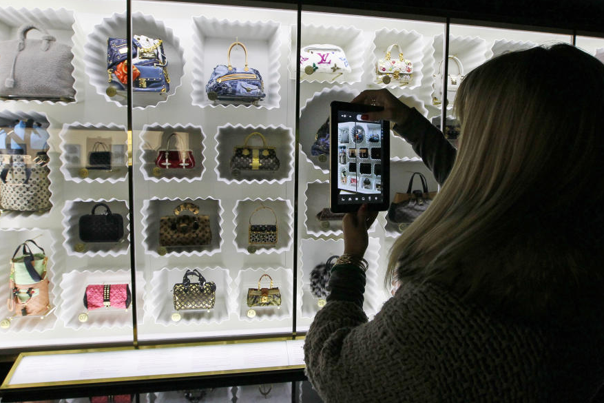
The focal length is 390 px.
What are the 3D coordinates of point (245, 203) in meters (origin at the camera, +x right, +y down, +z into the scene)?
(-0.41, 0.01, 2.79)

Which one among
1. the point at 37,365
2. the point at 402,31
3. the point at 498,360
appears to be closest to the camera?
the point at 498,360

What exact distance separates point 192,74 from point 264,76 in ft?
1.63

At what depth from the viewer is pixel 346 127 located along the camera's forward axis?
1438 millimetres

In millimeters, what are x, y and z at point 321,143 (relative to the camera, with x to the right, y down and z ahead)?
(131, -392, 2624)

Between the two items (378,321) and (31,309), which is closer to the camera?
(378,321)

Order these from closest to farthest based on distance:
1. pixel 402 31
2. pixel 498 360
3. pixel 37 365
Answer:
pixel 498 360, pixel 37 365, pixel 402 31

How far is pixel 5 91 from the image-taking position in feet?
7.18

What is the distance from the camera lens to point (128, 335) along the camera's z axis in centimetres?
248

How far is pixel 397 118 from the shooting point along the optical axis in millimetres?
1506

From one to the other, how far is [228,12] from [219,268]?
167cm

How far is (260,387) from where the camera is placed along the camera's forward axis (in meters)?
2.27

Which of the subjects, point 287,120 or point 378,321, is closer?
point 378,321

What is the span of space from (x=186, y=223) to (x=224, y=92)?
86cm

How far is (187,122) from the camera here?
2.58 m

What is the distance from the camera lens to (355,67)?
2.64 m

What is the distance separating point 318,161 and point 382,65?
77 cm

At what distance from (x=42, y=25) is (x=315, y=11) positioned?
1724 mm

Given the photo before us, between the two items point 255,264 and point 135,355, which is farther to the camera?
point 255,264

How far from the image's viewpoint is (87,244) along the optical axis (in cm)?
243

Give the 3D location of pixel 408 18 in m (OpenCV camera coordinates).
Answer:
(0.65, -1.13, 2.40)

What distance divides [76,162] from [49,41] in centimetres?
71

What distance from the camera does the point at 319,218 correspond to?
107 inches
